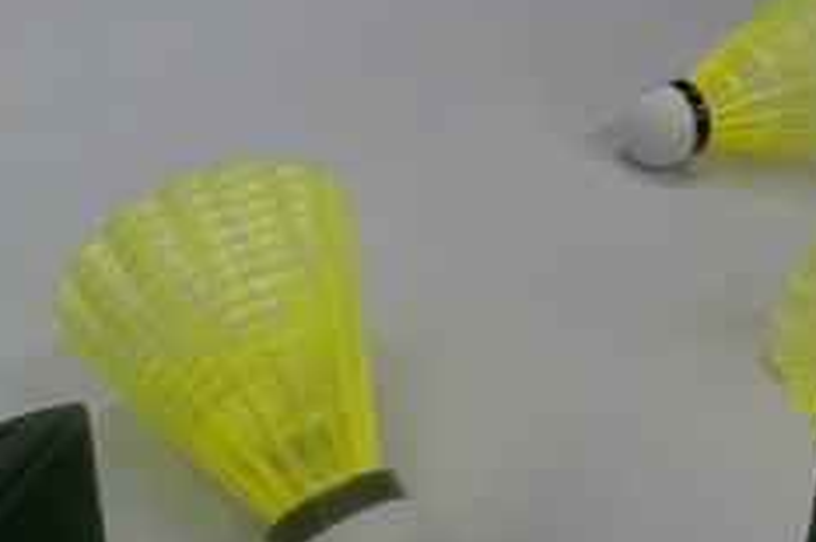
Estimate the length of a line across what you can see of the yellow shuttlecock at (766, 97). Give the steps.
Actual span: about 4.8 cm
Opposite edges: (724, 44), (809, 151)
Span in pixels = sqrt((809 - 724)^2 + (151 - 44)^2) = 137 px
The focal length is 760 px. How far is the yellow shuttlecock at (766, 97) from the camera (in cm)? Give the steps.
Depth = focal length * actual span / span in pixels = 760 * 4.8 / 137 = 26.6 cm
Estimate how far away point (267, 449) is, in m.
0.138
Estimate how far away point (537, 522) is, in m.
0.165
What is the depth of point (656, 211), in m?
0.254
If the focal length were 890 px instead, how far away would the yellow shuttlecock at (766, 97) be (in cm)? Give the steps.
Depth = focal length * actual span / span in pixels = 890 * 4.8 / 137 = 31.2 cm
